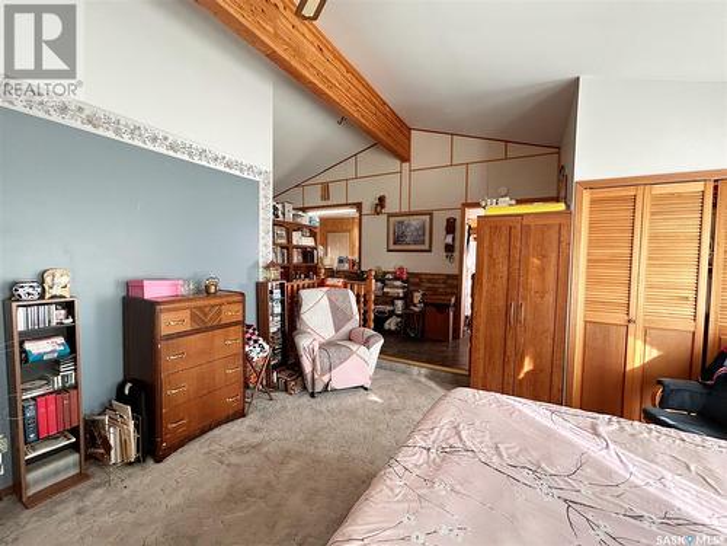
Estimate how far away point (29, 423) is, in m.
1.70
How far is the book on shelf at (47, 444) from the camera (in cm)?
179.6
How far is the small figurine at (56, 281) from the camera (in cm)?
179.2
